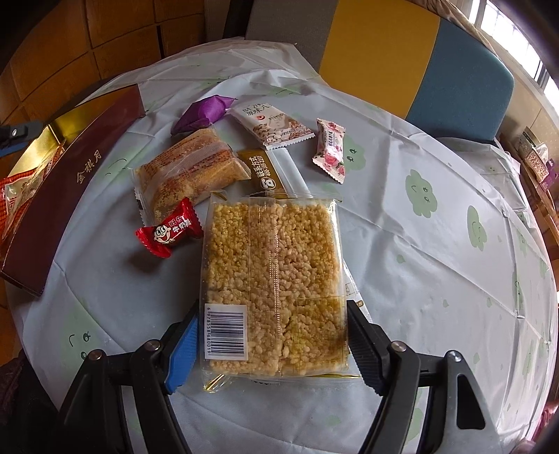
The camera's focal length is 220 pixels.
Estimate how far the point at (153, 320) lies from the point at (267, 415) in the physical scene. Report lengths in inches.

~3 inches

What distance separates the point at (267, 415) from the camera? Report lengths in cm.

~9 centimetres

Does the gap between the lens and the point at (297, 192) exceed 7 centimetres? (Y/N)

Y

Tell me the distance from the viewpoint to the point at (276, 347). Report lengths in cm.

~9 centimetres

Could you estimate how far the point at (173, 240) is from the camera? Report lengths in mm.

~123 millimetres

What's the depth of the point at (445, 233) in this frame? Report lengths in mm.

~165 millimetres

